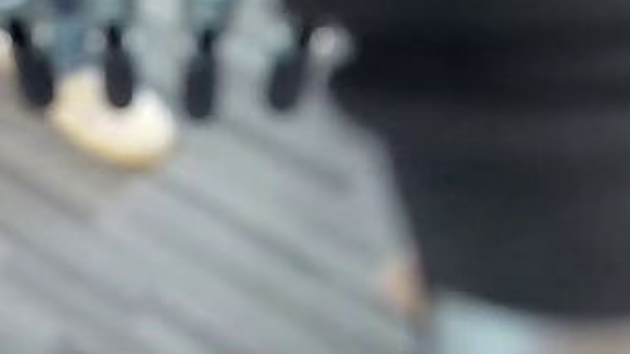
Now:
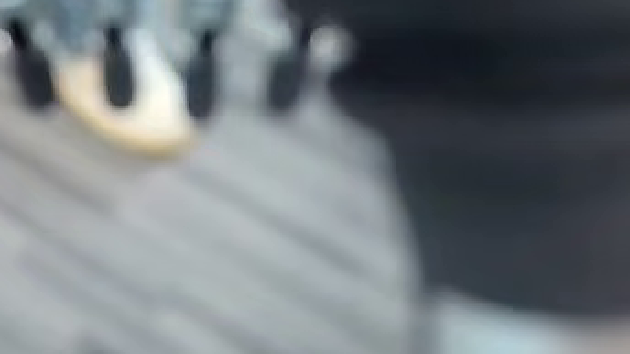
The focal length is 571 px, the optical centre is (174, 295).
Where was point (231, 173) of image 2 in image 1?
[205, 185]
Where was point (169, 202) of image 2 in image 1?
[145, 213]
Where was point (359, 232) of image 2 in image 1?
[328, 241]
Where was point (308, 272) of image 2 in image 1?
[279, 279]
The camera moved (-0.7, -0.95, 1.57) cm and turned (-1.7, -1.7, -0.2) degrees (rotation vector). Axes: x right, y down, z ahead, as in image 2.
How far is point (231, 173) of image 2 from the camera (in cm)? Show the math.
Same point in image 1: (205, 185)
Lens distortion: small
With the camera's turn undone = (205, 185) rotated by (1.7, 1.7, 0.2) degrees = (223, 167)
Disparity in x = 223 - 231 = -8 px, too small to triangulate
Estimated depth ≈ 59.7 cm
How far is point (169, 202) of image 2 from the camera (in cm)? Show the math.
Same point in image 1: (145, 213)
Lens distortion: small
With the camera's turn undone = (145, 213) rotated by (1.7, 1.7, 0.2) degrees = (162, 196)
Disparity in x = 162 - 169 = -7 px, too small to triangulate
Estimated depth ≈ 58.0 cm
